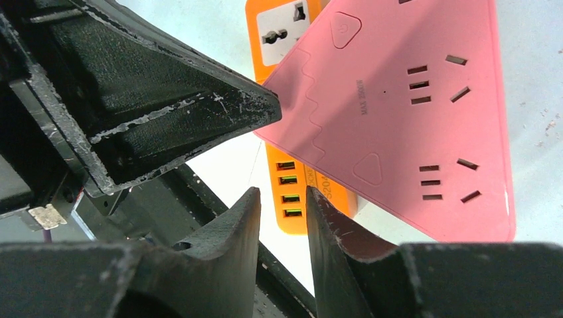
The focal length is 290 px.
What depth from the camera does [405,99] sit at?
12.2cm

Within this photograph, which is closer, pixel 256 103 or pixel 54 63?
pixel 54 63

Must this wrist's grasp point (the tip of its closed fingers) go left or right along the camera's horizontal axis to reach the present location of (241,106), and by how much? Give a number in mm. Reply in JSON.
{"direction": "left", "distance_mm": 19}

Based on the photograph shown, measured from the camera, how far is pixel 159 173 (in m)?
0.119

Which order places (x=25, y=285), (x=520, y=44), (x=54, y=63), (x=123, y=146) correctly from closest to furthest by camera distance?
1. (x=25, y=285)
2. (x=54, y=63)
3. (x=123, y=146)
4. (x=520, y=44)

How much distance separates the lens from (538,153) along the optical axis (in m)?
0.157

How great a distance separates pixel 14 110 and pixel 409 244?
0.116m

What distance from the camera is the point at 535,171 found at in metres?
0.158

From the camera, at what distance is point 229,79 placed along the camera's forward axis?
4.74 inches

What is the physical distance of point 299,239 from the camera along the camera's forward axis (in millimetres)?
221

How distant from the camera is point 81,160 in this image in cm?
10.2

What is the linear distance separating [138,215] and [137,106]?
0.206 meters

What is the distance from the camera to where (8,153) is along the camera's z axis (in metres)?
0.084

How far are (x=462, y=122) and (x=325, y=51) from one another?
0.066 m

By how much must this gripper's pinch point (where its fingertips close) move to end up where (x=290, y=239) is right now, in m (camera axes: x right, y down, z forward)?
(0.006, 0.045, 0.075)

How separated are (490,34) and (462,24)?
0.011 m

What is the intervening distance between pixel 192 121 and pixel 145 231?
8.09 inches

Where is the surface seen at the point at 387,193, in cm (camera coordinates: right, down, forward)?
(4.8, 1.5, 13.1)

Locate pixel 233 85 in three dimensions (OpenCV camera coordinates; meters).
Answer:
(-0.022, -0.032, 0.122)

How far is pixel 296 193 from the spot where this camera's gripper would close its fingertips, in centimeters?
3.3

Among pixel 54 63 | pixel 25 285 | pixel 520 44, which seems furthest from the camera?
pixel 520 44

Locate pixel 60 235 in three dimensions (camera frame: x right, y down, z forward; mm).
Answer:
(-266, 90, 337)

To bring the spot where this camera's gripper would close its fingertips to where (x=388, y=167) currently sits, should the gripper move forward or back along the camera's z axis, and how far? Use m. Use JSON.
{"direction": "back", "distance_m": 0.021}

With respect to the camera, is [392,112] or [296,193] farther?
[296,193]

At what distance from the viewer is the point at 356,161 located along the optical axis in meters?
0.134

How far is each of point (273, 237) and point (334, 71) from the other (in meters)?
0.145

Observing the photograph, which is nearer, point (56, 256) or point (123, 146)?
point (56, 256)
